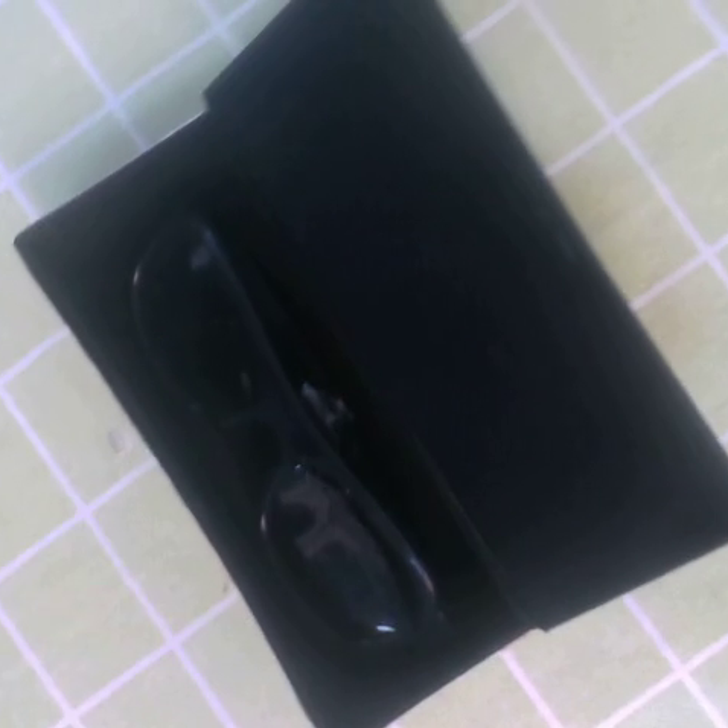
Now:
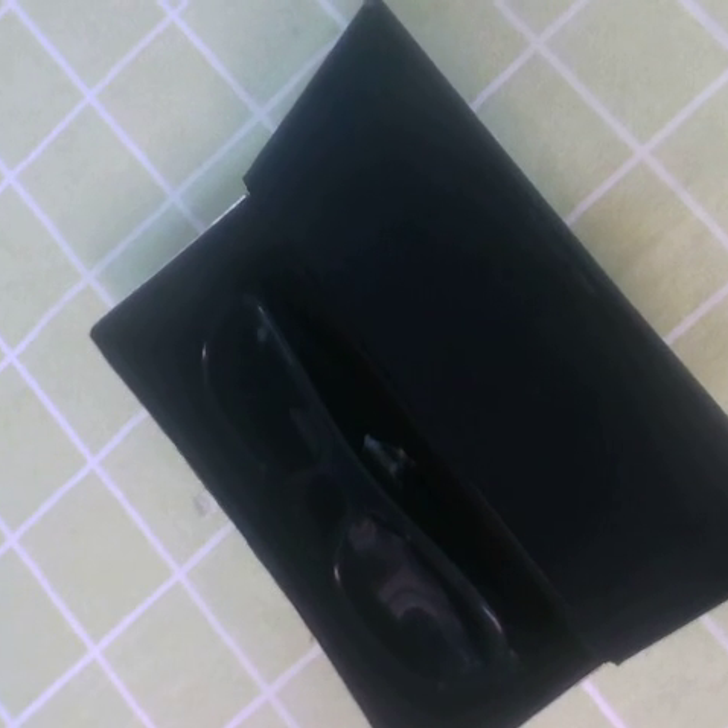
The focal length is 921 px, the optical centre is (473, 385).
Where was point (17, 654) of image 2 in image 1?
out of view
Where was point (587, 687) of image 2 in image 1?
[503, 652]
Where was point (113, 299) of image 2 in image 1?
[35, 208]
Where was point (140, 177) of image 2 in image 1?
[77, 78]
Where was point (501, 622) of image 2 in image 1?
[435, 584]
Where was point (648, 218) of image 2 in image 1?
[612, 192]
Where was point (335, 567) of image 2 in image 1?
[263, 517]
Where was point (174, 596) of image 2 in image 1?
[77, 535]
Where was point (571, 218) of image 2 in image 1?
hidden
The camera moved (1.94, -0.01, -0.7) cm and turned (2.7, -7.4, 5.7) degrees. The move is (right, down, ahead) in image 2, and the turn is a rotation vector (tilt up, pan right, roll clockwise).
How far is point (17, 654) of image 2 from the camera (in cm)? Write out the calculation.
In image 1: out of view, so can't triangulate
Depth ≈ 30.6 cm
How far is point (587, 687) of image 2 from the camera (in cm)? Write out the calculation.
In image 1: (503, 652)
Lens distortion: small
With the camera's turn undone = (503, 652) rotated by (-2.7, 7.4, -5.7) degrees = (654, 694)
Disparity in x = 654 − 587 = 67 px
Pixels from centre = 654 − 473 = 181 px
Depth = (focal length × move right − pixels from centre × move ahead) ÷ disparity = (921 × 1.94 − 181 × (-0.7)) ÷ 67 = (1786.74 − (-126.7)) ÷ 67 = 1913.44 ÷ 67 = 28.6 cm
